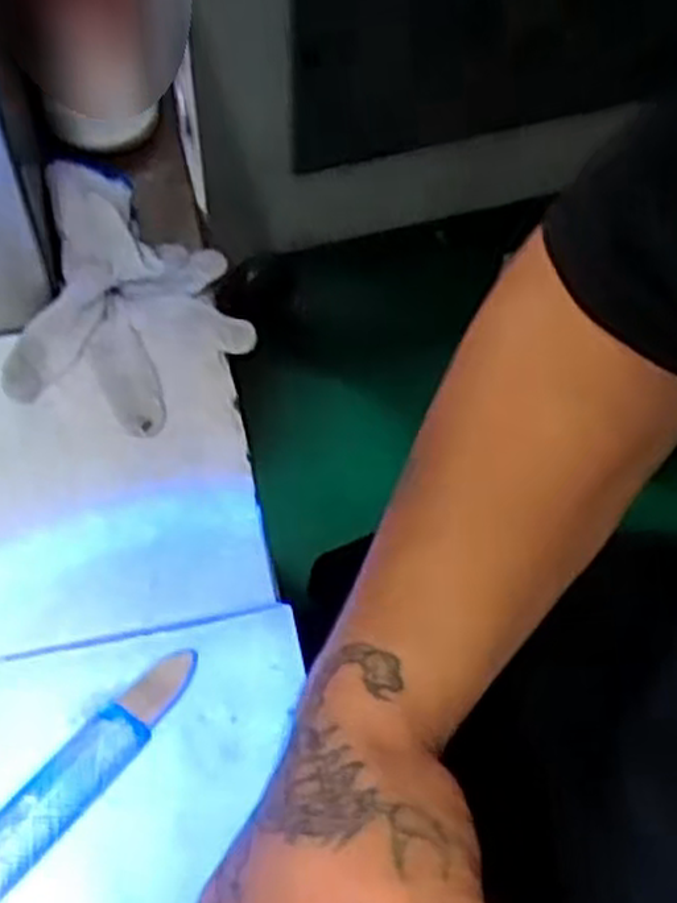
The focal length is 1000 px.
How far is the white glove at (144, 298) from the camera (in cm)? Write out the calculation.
Edges: (53, 162), (155, 435)
Physical size: about 16.2 cm
Apparent size = sqrt((155 - 53)^2 + (435 - 162)^2) = 291 px
Distance from the camera = focal length * physical size / apparent size = 1000 * 16.2 / 291 = 55.7 cm
